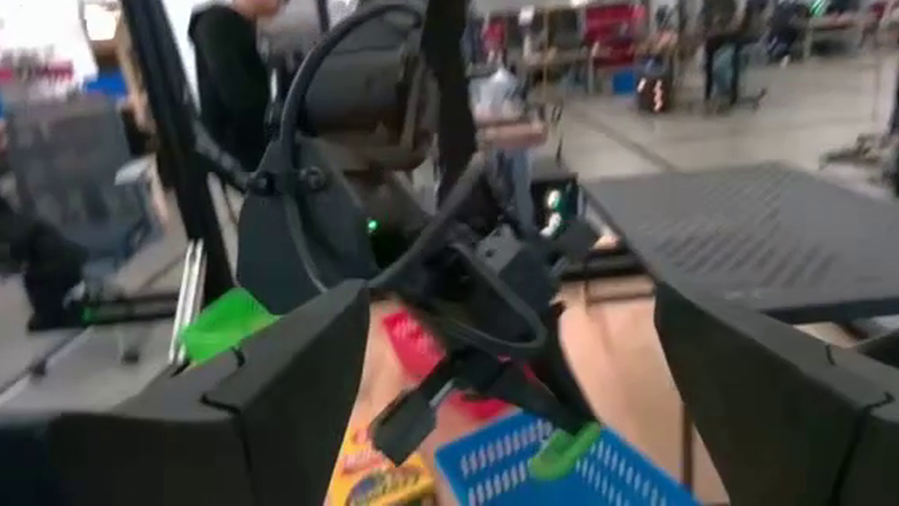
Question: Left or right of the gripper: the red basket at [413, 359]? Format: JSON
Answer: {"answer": "left"}

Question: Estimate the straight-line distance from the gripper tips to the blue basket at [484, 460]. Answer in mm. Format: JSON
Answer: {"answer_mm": 299}

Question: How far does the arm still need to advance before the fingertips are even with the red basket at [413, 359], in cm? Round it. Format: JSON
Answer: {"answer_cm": 33}

